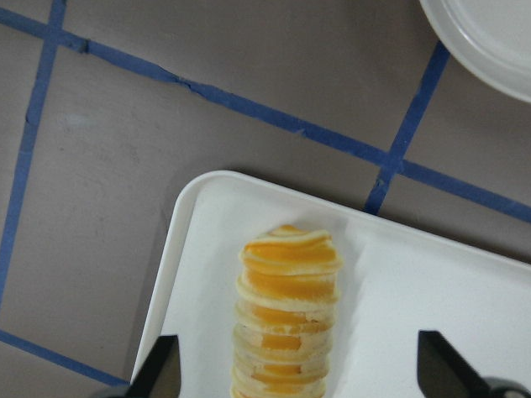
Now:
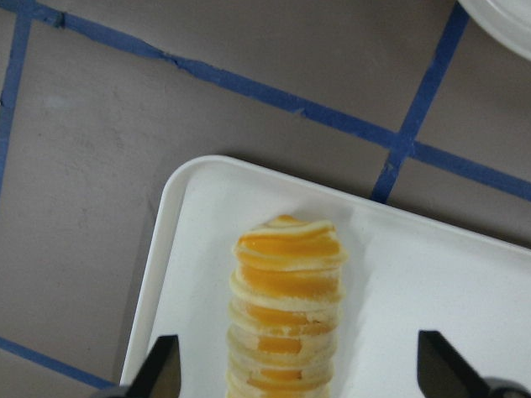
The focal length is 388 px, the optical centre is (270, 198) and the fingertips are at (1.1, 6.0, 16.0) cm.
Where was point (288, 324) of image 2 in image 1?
[289, 323]
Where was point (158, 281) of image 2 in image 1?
[169, 284]
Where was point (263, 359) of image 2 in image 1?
[266, 355]
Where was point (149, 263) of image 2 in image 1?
[162, 268]
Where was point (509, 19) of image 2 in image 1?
[484, 55]
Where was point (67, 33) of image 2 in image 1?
[90, 58]
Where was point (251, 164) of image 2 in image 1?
[256, 178]
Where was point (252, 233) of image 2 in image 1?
[257, 241]
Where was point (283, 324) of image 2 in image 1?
[285, 323]
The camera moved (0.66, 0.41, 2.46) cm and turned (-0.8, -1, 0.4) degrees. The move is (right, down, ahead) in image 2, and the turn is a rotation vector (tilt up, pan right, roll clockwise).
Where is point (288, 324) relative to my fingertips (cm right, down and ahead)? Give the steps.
Same point in image 1: (289, 323)
Lens distortion: small
With the camera's turn undone = (289, 323) rotated by (0.8, 1, -0.4) degrees = (297, 317)
Shift in x = 297 - 288 = 9 px, too small to triangulate
Depth ≈ 21.1 cm
Right of the camera = (x - centre x) · depth / focal length = (288 - 270) · 21.1 / 388 = 1.0 cm
Down from the camera = (y - centre y) · depth / focal length = (324 - 198) · 21.1 / 388 = 6.9 cm
From the fingertips = (right, down, depth) - fingertips = (1.0, 6.9, 21.1) - (1.1, 6.0, 16.0) = (-0.1, 0.9, 5.1) cm
Between the fingers? no
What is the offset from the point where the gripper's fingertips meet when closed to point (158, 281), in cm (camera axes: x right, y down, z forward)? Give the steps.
Same point in image 1: (169, 284)
Lens distortion: small
With the camera's turn undone = (169, 284) rotated by (0.8, 1, -0.4) degrees = (177, 279)
Shift in x = 177 - 158 = 19 px
Pixels from centre = 177 - 270 = -93 px
Depth = (focal length · move right - pixels from centre · move ahead) / shift = (388 · 0.66 - (-93) · 2.46) / 19 = (256.08 - (-228.78)) / 19 = 484.86 / 19 = 25.5 cm
Right of the camera = (x - centre x) · depth / focal length = (158 - 270) · 25.5 / 388 = -7.4 cm
Down from the camera = (y - centre y) · depth / focal length = (281 - 198) · 25.5 / 388 = 5.5 cm
From the fingertips = (right, down, depth) - fingertips = (-7.4, 5.5, 25.5) - (1.1, 6.0, 16.0) = (-8.5, -0.5, 9.5) cm
Between the fingers? no
